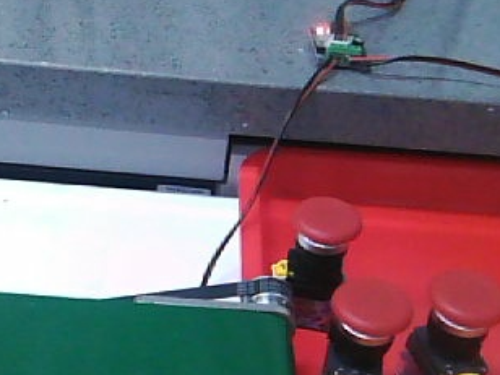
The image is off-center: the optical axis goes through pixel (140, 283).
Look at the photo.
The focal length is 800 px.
Give the position of the red button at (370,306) in the camera frame (x right, y down, z forward), in millimetres.
Answer: (110, 11, 383)
